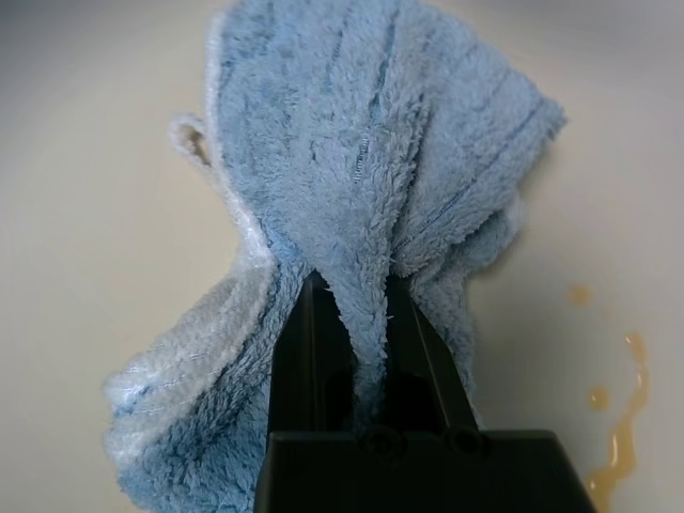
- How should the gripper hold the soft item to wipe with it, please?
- Pinch a thick fold firmly and press lightly.
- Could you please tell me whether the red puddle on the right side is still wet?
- The spilled liquid on the right is actually amber-yellow rather than red, and its glossy shine suggests it is still wet.
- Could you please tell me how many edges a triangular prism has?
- Nine edges.
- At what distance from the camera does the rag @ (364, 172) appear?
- 12.3cm
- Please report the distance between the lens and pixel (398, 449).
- 6.4cm
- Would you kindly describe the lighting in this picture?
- The lighting is soft and rather dim, with darker areas toward the upper corners.
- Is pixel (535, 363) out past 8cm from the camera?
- yes
